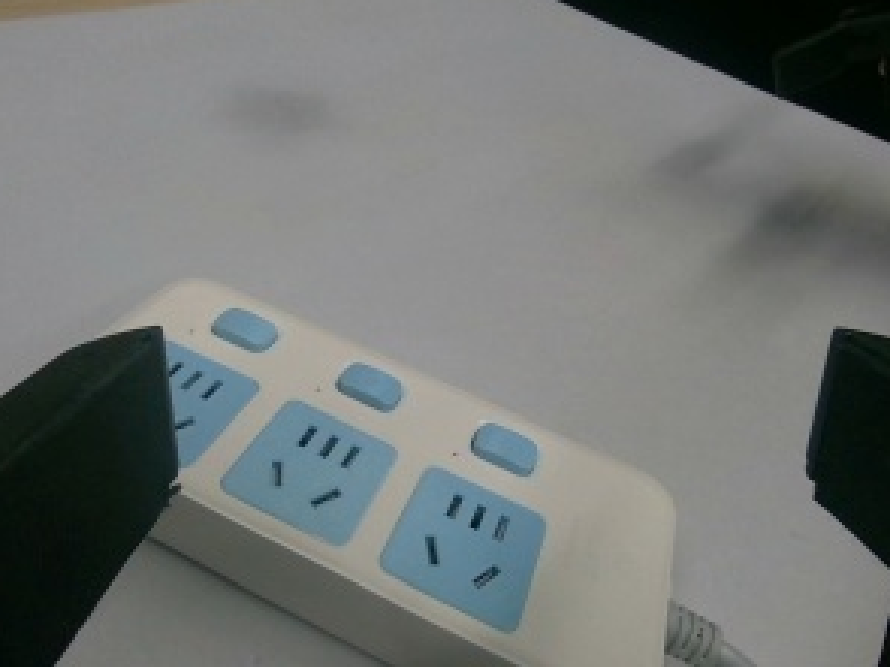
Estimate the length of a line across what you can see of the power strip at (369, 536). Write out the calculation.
Physical span ≈ 7.2 cm
Endpoints: (329, 629), (438, 384)
Span in the image = √((438 − 329)² + (629 − 384)²) = 268 px
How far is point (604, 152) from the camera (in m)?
0.403
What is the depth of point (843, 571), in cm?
21.2
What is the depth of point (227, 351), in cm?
19.0
